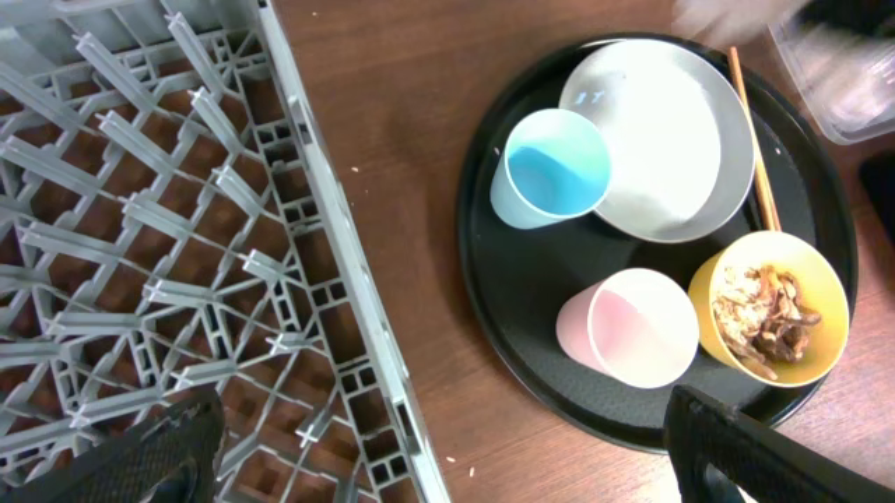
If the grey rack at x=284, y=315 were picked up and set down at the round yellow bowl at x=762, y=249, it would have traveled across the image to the right.
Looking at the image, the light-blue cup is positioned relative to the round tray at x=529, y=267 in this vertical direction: up.
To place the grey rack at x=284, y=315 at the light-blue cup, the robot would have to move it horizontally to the right in the image.
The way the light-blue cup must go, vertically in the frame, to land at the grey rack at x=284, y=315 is down.
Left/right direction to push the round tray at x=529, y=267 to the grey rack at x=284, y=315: left.
